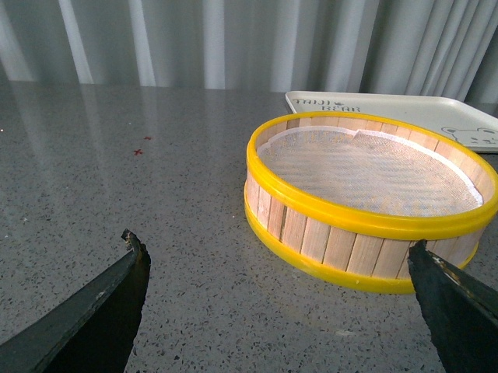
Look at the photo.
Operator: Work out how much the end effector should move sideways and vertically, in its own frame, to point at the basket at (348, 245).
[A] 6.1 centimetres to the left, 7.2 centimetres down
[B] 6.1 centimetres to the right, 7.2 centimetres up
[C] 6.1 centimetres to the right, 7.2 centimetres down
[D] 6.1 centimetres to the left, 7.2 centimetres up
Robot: [C]
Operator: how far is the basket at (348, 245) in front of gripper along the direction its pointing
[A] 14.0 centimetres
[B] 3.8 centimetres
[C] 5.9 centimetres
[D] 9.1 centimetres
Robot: [D]
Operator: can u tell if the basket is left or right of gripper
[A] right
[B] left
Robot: [A]
